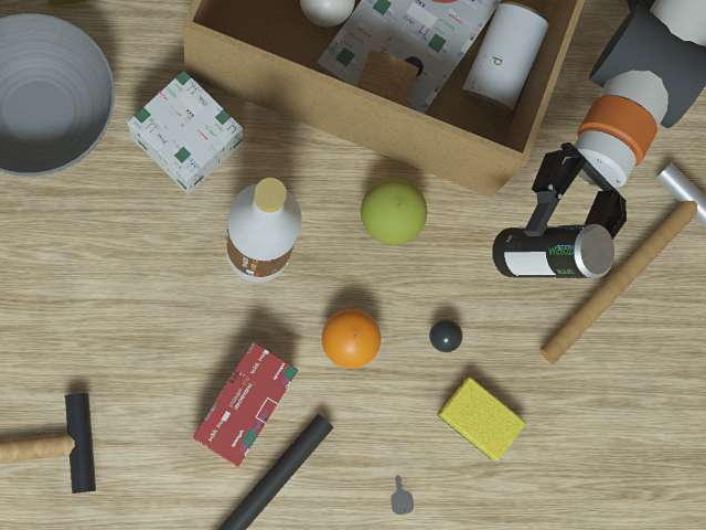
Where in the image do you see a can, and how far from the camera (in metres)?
(505, 57), 1.411 metres

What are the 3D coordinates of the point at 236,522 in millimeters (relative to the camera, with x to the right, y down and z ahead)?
(-131, 289, 1335)

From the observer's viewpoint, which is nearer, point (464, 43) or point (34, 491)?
point (34, 491)

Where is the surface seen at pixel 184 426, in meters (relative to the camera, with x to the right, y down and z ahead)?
(-0.194, 0.186, 1.371)

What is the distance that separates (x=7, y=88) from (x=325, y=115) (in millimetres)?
380

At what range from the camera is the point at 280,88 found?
135.7cm

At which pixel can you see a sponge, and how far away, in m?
(481,419), 1.382 m

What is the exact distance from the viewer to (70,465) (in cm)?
133.4

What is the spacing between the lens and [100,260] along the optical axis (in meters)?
1.392

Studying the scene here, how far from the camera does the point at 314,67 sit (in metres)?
1.459

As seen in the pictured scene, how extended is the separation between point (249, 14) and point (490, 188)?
0.364 metres

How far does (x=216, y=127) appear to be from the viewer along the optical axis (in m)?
1.362

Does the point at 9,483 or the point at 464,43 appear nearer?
the point at 9,483

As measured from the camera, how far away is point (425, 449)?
139.9cm

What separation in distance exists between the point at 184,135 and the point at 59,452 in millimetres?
383

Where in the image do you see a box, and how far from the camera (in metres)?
(245, 404), 1.314 metres

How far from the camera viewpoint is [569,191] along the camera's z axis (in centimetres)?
147.4

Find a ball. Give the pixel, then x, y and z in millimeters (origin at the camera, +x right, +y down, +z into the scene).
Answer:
(446, 336), at (108, 83, 1385)

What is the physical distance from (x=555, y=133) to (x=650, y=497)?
0.457m

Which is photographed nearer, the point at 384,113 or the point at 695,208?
the point at 384,113

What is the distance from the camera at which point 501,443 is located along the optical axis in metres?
1.380
